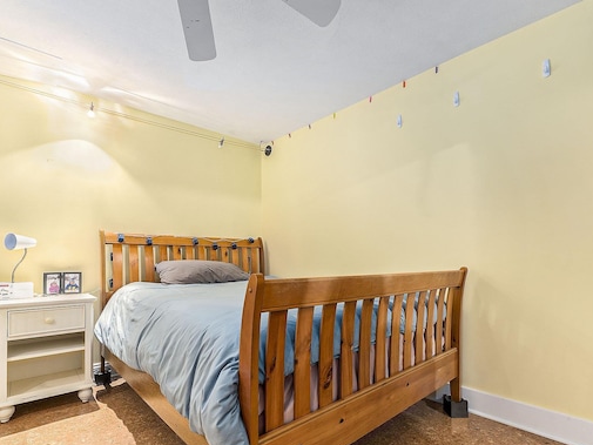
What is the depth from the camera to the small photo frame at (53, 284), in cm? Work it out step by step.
Opposite edges: (52, 271), (52, 295)
Real span parallel to the image plane ~ 17.3 cm
Span in the image = 295 - 271 = 24 px
Focal length ~ 320 px
Distance = focal length * real span / span in the image = 320 * 17.3 / 24 = 230.7 cm
